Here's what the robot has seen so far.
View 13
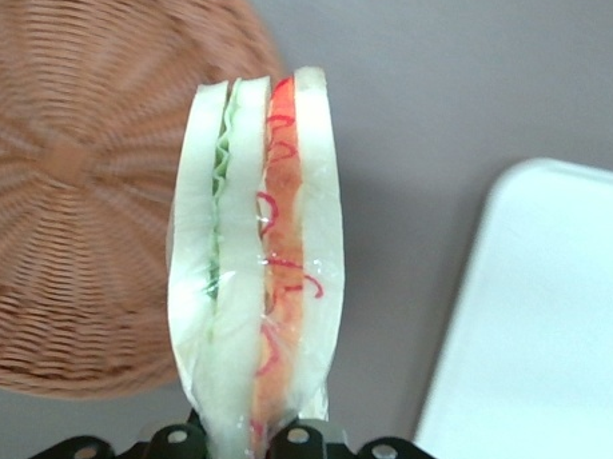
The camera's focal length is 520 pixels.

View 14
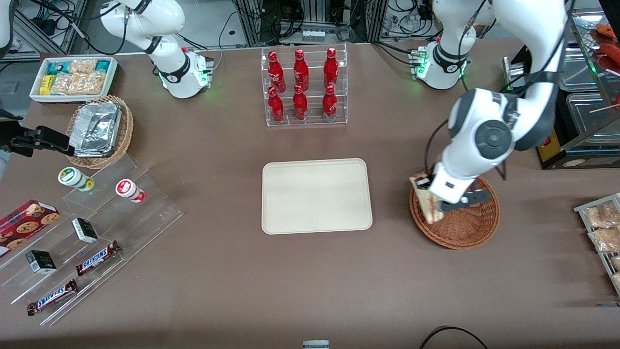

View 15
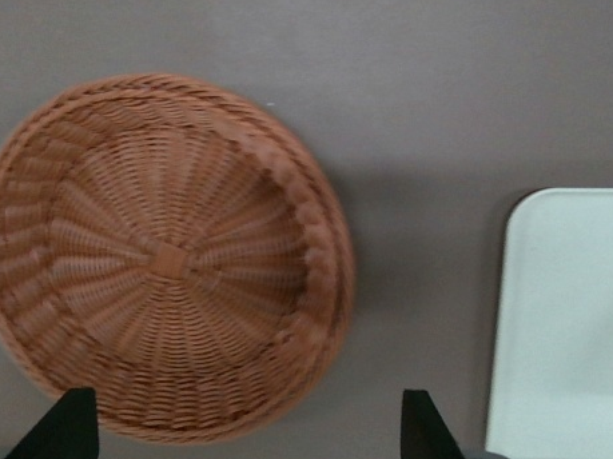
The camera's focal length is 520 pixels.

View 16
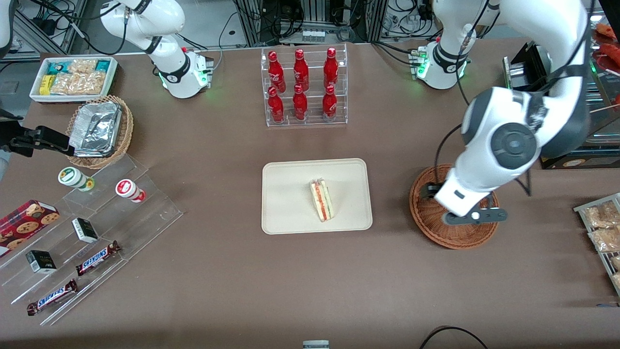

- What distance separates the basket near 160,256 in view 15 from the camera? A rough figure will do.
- About 0.43 meters from the camera.
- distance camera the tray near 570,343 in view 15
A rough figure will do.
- Close to 0.44 meters.
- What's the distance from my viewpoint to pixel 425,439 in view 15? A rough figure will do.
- Estimated at 0.12 meters.
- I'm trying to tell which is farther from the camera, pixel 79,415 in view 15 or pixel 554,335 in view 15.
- Pixel 554,335 in view 15.
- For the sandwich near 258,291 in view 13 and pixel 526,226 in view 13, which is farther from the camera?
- Pixel 526,226 in view 13 is the more distant one.
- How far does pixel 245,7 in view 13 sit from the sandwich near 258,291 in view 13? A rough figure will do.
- About 0.17 meters apart.
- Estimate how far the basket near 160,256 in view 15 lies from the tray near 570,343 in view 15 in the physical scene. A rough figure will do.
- Somewhere around 0.35 meters.
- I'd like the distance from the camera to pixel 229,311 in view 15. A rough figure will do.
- Depth: 0.44 meters.
